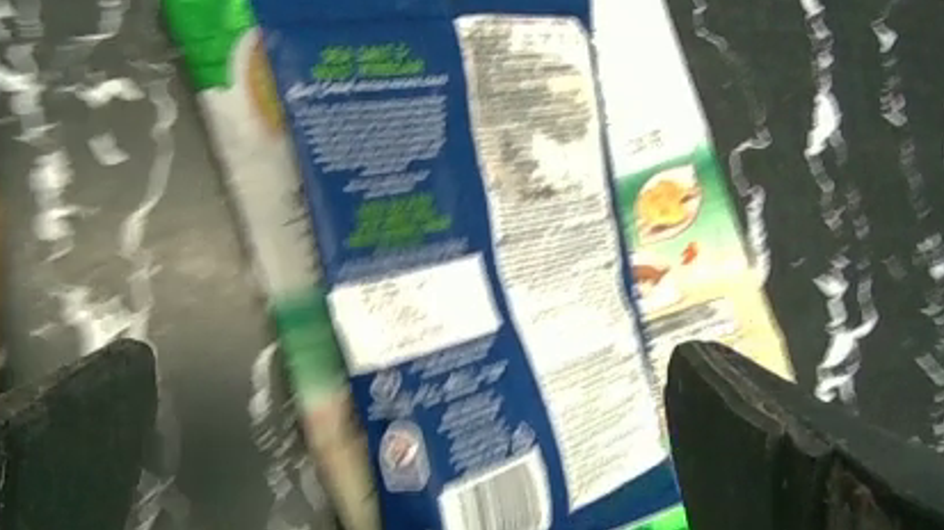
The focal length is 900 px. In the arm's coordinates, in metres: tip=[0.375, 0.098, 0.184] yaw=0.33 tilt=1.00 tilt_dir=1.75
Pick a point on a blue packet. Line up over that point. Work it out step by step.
Blue packet: pixel (442, 108)
Spot straight below the gripper: (319, 352)
Offset right in the picture ≈ 0.036 m
Offset up in the picture ≈ 0.077 m
Picture right, in the arm's axes = (cos(yaw), sin(yaw)) = (cos(0.33), sin(0.33)) = (0.946, 0.324)
Picture up, in the arm's axes = (-sin(yaw), cos(yaw)) = (-0.324, 0.946)
Move = offset right × picture right + offset up × picture up = 0.036 × (0.946, 0.324) + 0.077 × (-0.324, 0.946) = (0.009, 0.085) m
New position = tip + move = (0.375, 0.098) + (0.009, 0.085) = (0.384, 0.183) m
Distance to move = √(0.009² + 0.085²) = 0.085 m
Lined up before the move (within 0.02 m)? 0.085 ≥ 0.02, so no
